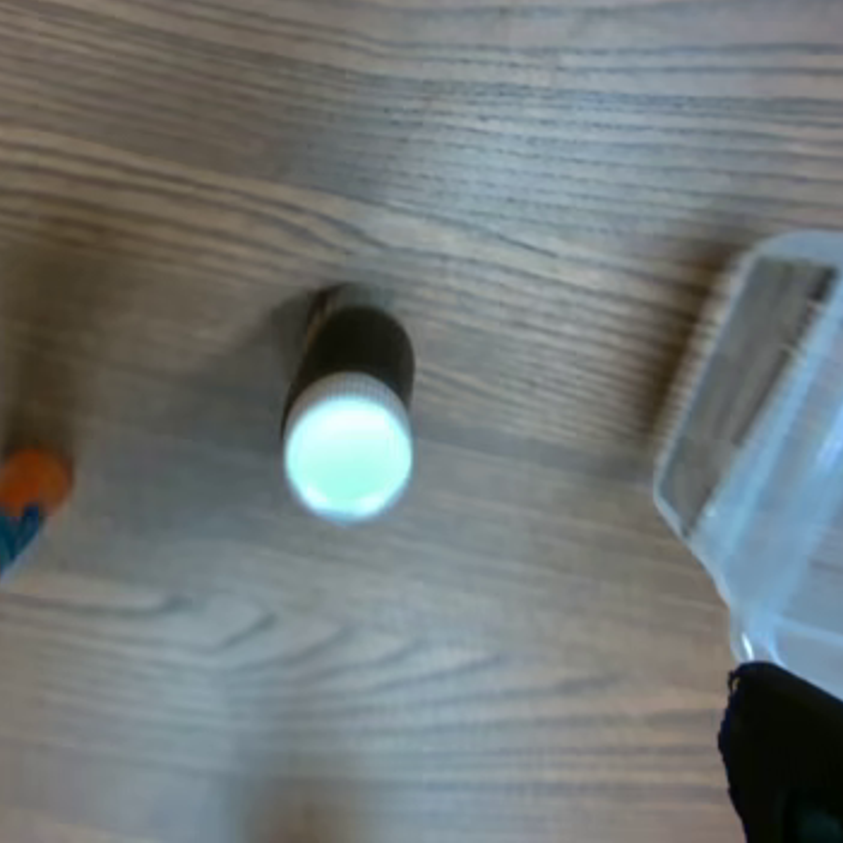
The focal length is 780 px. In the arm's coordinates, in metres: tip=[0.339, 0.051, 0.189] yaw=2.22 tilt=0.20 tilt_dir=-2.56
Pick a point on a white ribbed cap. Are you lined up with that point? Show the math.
White ribbed cap: pixel (349, 447)
Spot straight below the gripper: (340, 470)
Offset right in the image ≈ 0.003 m
Offset up in the image ≈ 0.005 m
Image right, in the arm's axes = (cos(yaw), sin(yaw)) = (cos(2.22), sin(2.22)) = (-0.605, 0.797)
Image up, in the arm's axes = (-sin(yaw), cos(yaw)) = (-0.797, -0.605)
Move = offset right × image right + offset up × image up = 0.003 × (-0.605, 0.797) + 0.005 × (-0.797, -0.605) = (-0.006, -0.001) m
New position = tip + move = (0.339, 0.051) + (-0.006, -0.001) = (0.333, 0.050) m
Length of the move = √((-0.006)² + (-0.001)²) = 0.006 m
Lined up (within 0.02 m)? 0.006 < 0.02, so yes
